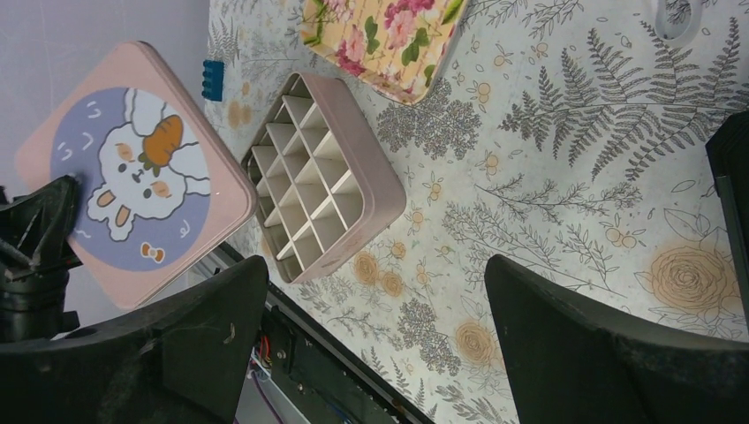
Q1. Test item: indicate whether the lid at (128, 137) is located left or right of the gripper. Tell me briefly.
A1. Looks like left.

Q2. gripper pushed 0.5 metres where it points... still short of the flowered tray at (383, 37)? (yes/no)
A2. no

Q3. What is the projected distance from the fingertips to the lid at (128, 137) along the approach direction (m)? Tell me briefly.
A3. Around 0.181 metres forward.

